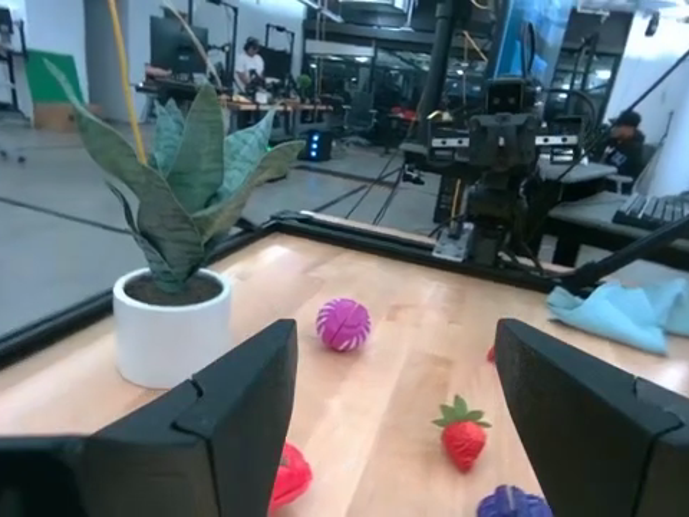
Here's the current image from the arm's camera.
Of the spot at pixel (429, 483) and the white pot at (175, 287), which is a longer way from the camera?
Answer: The farther one is the white pot at (175, 287).
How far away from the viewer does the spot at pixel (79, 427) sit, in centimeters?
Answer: Around 33.6 centimeters.
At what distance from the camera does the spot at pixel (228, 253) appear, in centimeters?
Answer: Around 69.4 centimeters.
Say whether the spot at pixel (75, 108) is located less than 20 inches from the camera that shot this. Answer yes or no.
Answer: yes
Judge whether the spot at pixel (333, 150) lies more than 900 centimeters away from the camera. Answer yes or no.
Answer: no
